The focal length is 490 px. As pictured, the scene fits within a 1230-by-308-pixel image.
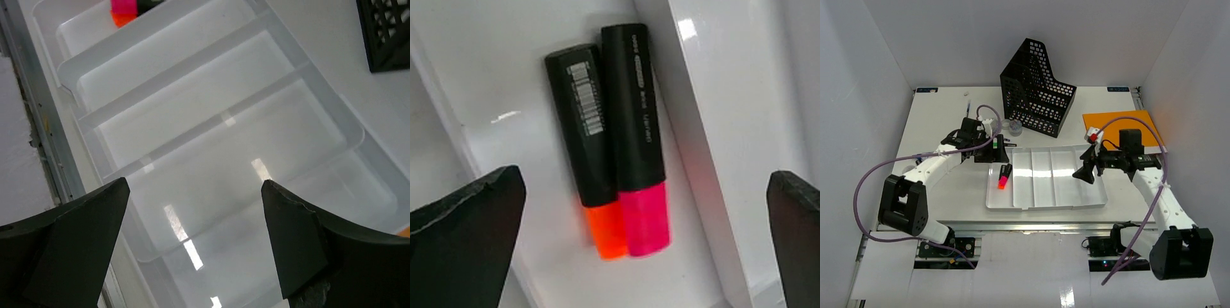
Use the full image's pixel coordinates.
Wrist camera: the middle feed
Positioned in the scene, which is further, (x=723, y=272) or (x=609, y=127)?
(x=723, y=272)

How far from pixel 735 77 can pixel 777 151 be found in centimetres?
5.7

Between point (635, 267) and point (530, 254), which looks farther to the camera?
point (635, 267)

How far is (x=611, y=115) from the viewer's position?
22.2cm

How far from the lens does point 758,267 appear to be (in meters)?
0.308

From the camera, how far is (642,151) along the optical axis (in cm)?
22.7

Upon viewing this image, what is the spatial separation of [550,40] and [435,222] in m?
0.131

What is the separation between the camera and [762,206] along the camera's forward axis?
29.1cm

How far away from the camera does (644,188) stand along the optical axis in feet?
0.757

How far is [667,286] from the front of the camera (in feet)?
0.943

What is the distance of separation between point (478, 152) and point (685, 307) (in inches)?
6.22

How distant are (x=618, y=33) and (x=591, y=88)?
27mm

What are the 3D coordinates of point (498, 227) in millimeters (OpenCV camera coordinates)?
(-31, 20, 136)

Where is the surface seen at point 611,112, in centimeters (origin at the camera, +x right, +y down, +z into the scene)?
(-0.1, -1.9, 22.2)

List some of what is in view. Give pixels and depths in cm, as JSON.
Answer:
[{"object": "orange highlighter", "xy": [600, 158], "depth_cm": 22.7}, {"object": "pink highlighter", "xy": [637, 146], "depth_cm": 22.5}]

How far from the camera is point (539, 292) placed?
259mm

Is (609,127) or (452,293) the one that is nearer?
(452,293)

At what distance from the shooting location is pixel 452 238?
10.7 cm
